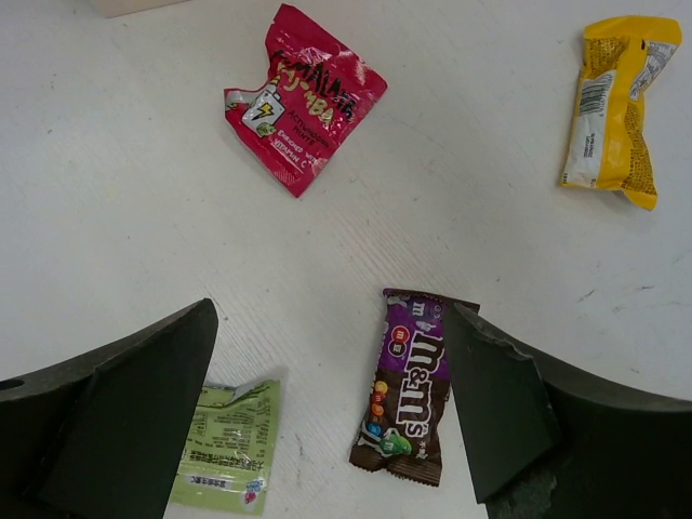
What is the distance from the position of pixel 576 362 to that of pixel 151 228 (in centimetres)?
31.5

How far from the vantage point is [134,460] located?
0.094m

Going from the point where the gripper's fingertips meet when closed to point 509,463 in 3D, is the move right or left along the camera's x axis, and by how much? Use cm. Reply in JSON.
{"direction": "right", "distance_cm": 4.2}

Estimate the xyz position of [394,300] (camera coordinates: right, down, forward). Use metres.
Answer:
(0.031, 0.022, 0.279)

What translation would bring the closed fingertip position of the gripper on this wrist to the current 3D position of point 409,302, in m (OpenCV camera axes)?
(0.047, 0.007, 0.127)

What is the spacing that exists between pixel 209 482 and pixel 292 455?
5.9 centimetres

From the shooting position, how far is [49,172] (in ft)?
0.976

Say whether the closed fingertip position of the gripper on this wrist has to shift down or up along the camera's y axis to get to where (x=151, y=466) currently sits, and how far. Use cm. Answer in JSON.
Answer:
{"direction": "down", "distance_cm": 3.2}

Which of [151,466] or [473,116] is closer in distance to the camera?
[151,466]

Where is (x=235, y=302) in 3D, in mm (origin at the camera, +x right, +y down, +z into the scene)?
(-78, 25, 296)

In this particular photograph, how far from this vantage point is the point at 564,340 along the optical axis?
11.76 inches

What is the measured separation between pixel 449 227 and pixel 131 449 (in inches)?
9.84

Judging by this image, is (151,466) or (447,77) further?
(447,77)

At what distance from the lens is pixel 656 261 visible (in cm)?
30.2

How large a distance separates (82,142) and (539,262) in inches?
13.25

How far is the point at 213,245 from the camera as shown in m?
0.297

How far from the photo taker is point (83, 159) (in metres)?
0.298

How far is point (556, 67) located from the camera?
0.307m

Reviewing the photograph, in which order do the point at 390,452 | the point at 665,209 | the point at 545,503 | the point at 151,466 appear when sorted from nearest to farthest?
the point at 545,503
the point at 151,466
the point at 390,452
the point at 665,209

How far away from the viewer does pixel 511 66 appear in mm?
307

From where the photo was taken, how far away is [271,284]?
0.297 metres

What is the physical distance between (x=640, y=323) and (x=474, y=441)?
0.837 feet

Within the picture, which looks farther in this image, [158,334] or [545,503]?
[158,334]

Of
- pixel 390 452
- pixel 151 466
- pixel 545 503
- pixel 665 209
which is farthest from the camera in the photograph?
pixel 665 209

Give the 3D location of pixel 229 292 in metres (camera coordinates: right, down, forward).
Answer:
(-0.082, 0.019, 0.296)

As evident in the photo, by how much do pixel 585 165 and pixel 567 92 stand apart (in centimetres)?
6.2

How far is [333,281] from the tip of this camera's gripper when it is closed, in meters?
0.148
